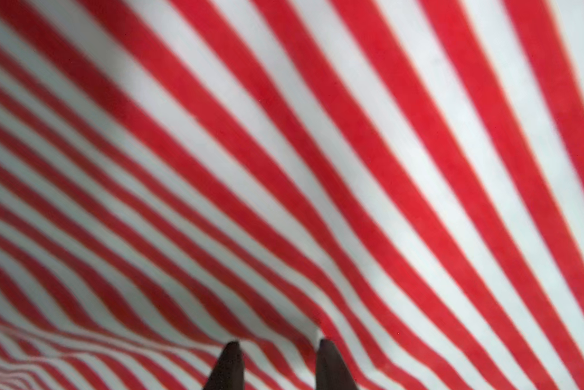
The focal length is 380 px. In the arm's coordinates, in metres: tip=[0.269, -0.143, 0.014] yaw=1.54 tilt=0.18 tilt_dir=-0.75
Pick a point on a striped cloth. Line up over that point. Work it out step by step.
Striped cloth: at (381, 75)
Spot straight below the gripper: (281, 316)
Error right in the image ≈ 0.016 m
Error up in the image ≈ 0.070 m
Image right, in the arm's axes = (cos(yaw), sin(yaw)) = (cos(1.54), sin(1.54)) = (0.031, 1.000)
Image up, in the arm's axes = (-sin(yaw), cos(yaw)) = (-1.000, 0.031)
Move = error right × image right + error up × image up = 0.016 × (0.031, 1.000) + 0.070 × (-1.000, 0.031) = (-0.070, 0.018) m
New position = tip + move = (0.269, -0.143) + (-0.070, 0.018) = (0.199, -0.125) m
Length of the move = √((-0.070)² + 0.018²) = 0.072 m
Already lined up (within 0.02 m)? 0.072 ≥ 0.02, so no
